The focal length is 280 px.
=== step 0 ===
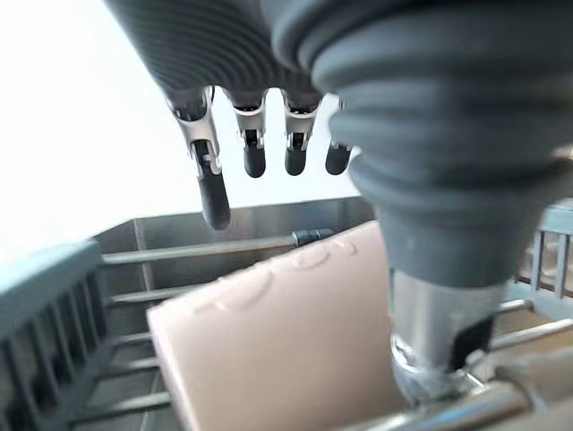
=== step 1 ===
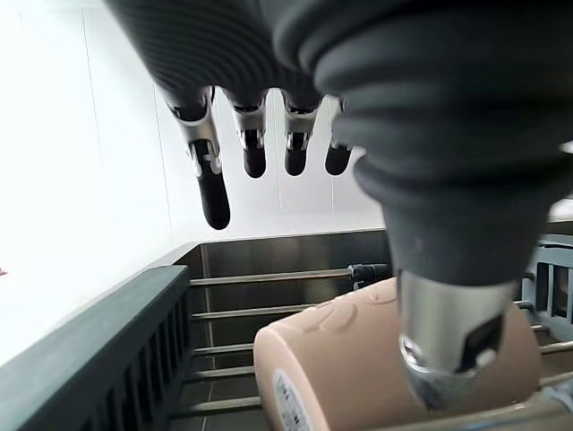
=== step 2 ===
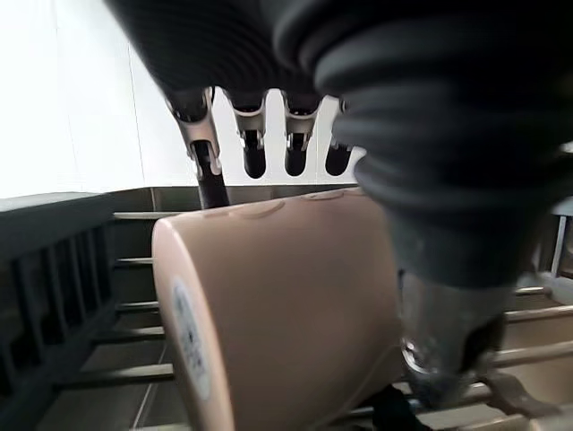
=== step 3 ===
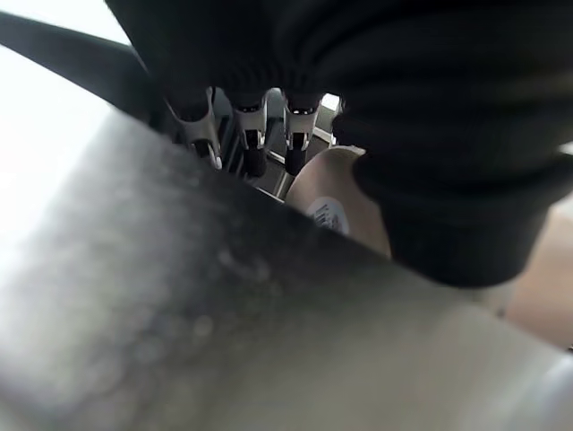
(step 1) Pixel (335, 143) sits 15.8 cm from the camera.
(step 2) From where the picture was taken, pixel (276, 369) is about 7.5 cm away.
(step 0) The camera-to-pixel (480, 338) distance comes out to 6.8 cm.
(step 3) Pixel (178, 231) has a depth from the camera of 4.7 cm.
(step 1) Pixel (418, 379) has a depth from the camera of 7.6 cm.
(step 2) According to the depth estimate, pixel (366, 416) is 9.1 cm from the camera.
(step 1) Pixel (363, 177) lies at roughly 6.3 cm from the camera.
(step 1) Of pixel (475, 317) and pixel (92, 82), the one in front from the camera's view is pixel (475, 317).
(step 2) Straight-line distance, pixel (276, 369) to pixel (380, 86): 7.1 cm.
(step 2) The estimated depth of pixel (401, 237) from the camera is 6.2 cm.
